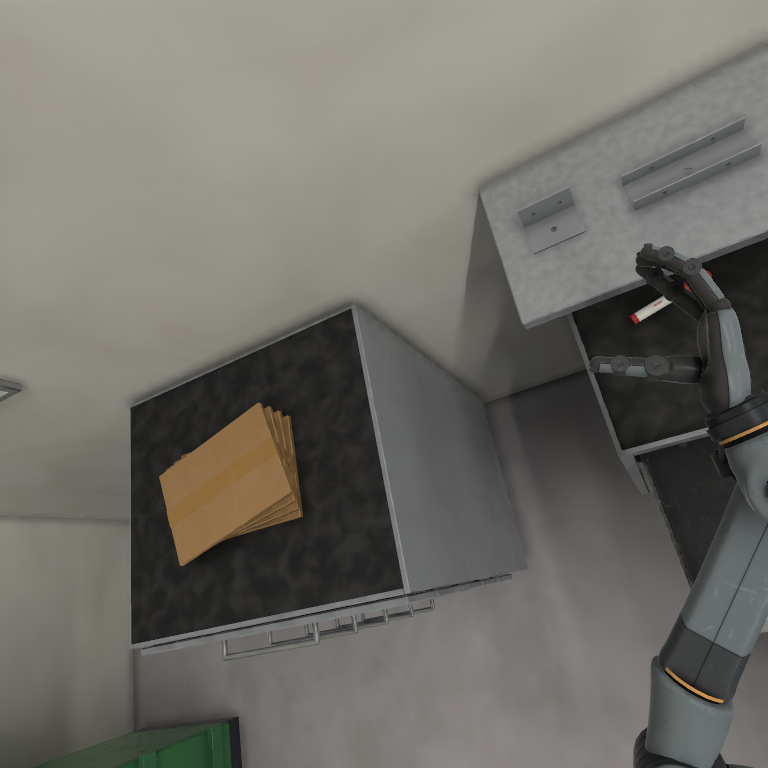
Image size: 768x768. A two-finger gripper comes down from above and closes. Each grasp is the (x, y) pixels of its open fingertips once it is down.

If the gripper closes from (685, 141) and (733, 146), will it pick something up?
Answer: Yes

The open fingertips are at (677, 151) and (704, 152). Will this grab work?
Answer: No

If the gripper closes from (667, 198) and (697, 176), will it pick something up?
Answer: No

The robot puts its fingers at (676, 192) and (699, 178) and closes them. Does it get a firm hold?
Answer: No

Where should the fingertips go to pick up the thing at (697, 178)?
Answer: [[686, 172], [703, 192]]

